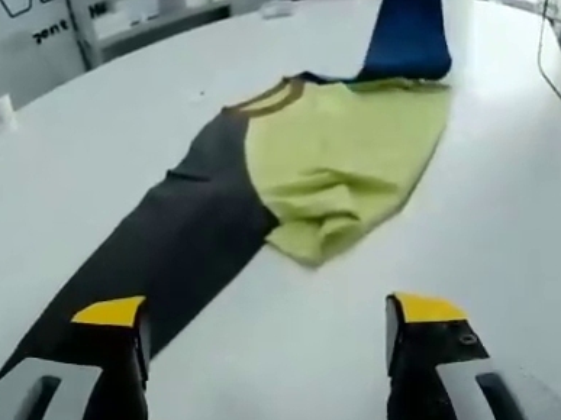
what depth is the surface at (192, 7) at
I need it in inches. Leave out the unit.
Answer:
74.1
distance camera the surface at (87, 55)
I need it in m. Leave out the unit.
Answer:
1.848
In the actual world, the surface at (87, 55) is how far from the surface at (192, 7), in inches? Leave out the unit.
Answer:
36.6
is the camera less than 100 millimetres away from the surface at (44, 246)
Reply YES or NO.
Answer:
NO
